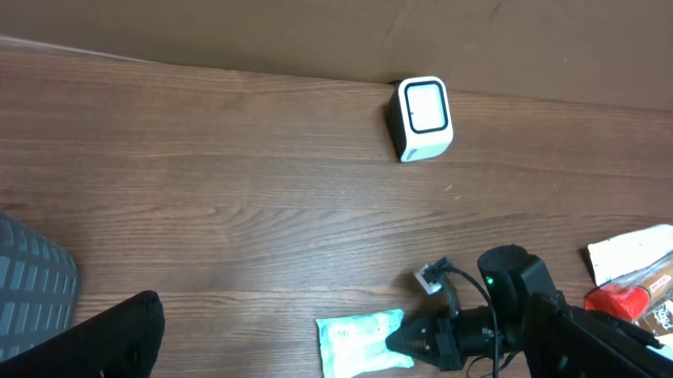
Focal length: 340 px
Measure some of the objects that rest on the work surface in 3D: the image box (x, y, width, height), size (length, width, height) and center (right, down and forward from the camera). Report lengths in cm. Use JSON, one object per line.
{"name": "white black cube", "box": [386, 77, 67, 86], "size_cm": [11.6, 9.1, 9.1], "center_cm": [14.0, -11.2, 58.9]}

